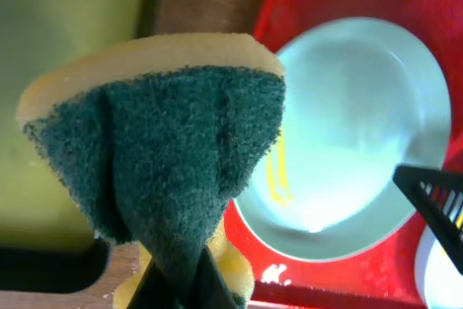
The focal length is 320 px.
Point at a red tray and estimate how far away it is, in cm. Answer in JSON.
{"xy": [442, 4], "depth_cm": 24.9}
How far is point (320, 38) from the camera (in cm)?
23.4
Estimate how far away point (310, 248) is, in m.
0.27
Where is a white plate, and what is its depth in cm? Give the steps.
Location: (324, 204)
Edges: (316, 261), (385, 22)
Size in the image = √((385 − 316)² + (261 − 22)²) = 249 px
Actual size ≈ 19.7 cm
Depth = focal length × actual size / size in the image = 320 × 19.7 / 249 = 25.3 cm
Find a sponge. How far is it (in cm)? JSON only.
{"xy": [150, 120], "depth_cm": 6.4}
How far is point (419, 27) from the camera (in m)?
0.25
